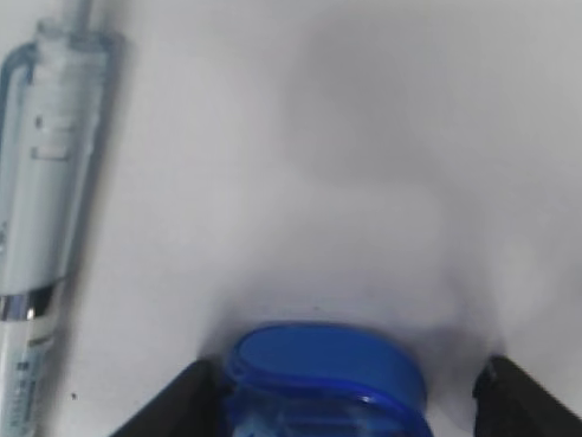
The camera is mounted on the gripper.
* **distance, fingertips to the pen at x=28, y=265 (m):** 0.062
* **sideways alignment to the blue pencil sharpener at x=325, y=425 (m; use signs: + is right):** -0.004
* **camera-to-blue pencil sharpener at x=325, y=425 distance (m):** 0.099
